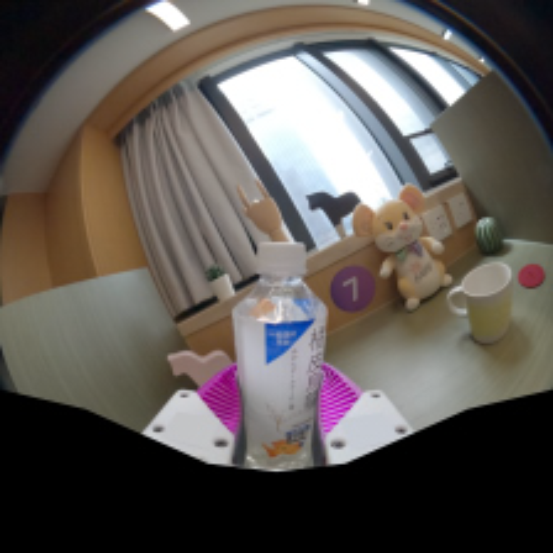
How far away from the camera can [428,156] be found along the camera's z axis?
886mm

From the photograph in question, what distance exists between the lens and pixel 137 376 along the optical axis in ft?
1.210

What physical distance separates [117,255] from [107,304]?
0.518m

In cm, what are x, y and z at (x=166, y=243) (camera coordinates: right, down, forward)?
(-47.5, -14.0, 83.7)

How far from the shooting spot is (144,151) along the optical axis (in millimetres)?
868

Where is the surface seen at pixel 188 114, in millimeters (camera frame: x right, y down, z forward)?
(-476, -868, 839)

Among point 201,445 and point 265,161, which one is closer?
point 201,445

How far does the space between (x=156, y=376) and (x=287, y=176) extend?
108.1 cm

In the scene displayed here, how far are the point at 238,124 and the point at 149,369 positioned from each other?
119.1 cm

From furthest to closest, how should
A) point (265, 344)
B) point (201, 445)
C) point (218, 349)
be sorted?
point (218, 349)
point (265, 344)
point (201, 445)

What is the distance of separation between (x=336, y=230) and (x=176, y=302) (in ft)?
2.244

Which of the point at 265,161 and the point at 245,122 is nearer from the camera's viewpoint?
the point at 265,161

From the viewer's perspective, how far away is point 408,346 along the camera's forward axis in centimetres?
30.3

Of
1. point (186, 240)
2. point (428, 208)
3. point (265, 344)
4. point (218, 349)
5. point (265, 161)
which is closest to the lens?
point (265, 344)

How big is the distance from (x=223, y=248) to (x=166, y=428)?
79.0 centimetres

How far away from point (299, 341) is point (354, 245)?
0.441 m

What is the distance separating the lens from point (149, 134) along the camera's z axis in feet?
2.783

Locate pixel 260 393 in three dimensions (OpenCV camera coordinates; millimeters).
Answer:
(-9, 63, 103)

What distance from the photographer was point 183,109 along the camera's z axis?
0.846 metres

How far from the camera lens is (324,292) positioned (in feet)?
1.701

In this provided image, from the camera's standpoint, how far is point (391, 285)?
0.494 metres

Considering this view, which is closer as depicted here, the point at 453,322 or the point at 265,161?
the point at 453,322

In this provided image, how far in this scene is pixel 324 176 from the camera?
107.2 cm
